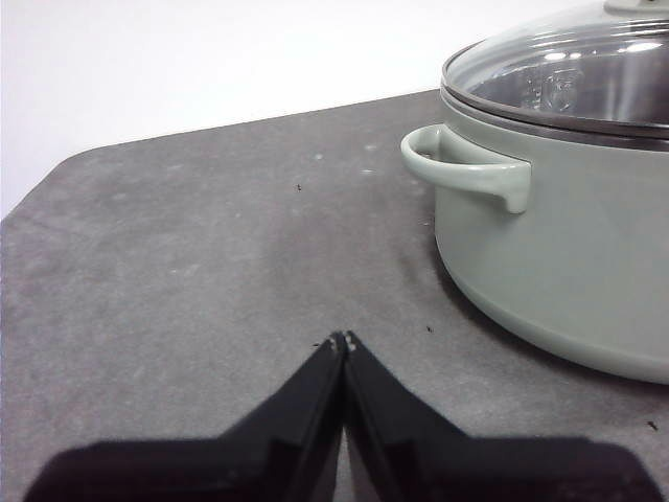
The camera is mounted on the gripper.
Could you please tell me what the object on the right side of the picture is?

A pot with a glass lid

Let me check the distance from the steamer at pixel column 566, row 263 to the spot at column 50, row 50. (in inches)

29.0 inches.

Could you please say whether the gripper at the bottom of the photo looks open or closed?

Closed

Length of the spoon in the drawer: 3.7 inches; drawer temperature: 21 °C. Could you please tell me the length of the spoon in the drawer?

3.7 inches

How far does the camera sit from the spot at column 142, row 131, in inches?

29.2 inches.

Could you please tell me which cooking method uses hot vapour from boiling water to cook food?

Steaming

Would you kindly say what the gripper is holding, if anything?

Nothing

